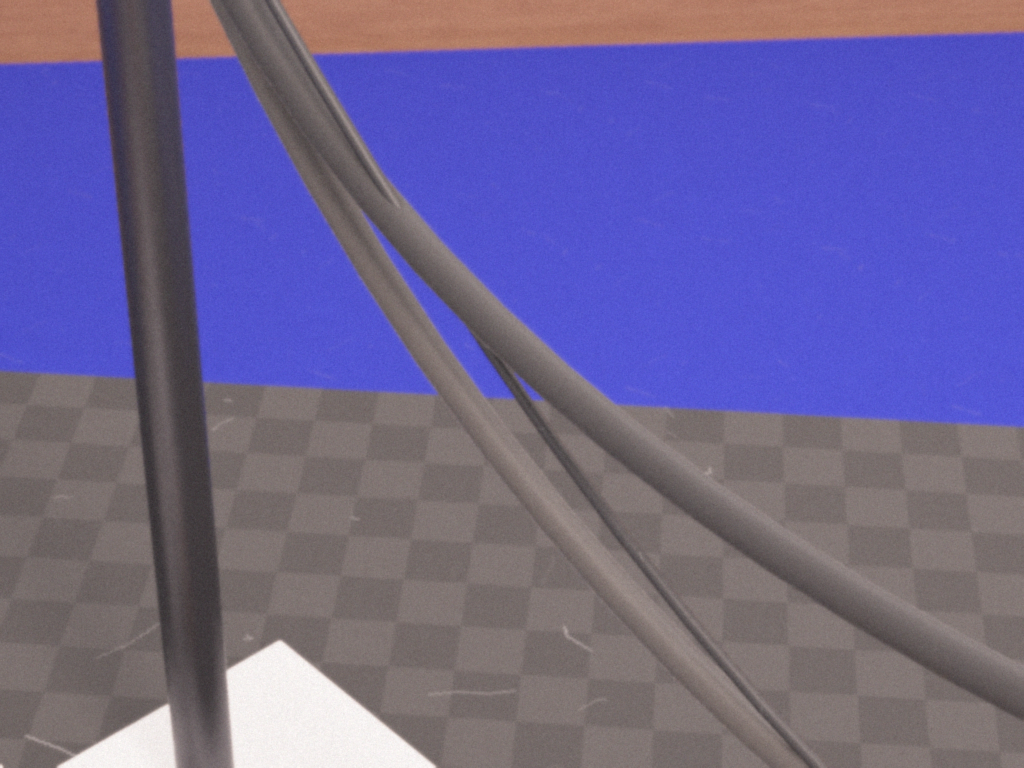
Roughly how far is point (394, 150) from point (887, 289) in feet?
2.172

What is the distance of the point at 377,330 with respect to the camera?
2.622m

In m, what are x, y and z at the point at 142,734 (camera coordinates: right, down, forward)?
(-0.121, 0.115, 0.763)

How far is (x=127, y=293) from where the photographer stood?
0.623m

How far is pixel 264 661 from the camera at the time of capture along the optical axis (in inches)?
31.18

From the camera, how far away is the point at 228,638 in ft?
2.701

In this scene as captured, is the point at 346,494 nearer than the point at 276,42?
No

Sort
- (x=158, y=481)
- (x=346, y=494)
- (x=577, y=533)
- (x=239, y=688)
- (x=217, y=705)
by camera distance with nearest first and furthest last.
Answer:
1. (x=577, y=533)
2. (x=158, y=481)
3. (x=217, y=705)
4. (x=239, y=688)
5. (x=346, y=494)

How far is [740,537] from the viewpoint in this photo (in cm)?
47.2

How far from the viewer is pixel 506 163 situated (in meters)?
2.925

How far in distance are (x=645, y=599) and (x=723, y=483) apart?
38.6 centimetres

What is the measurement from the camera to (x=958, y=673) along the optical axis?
0.438m

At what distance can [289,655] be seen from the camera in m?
0.794

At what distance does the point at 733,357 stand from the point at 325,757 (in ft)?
6.112

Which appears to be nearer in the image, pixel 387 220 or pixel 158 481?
pixel 387 220

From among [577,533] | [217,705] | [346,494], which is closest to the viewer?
[577,533]

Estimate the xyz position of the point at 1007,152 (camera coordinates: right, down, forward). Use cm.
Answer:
(63.1, -29.5, 296.1)

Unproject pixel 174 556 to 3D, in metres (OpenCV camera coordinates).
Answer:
(-0.097, 0.050, 0.671)

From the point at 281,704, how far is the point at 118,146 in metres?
0.248

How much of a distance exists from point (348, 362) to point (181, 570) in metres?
1.901

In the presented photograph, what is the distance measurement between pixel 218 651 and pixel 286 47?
230mm

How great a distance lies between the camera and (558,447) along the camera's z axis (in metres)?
0.514
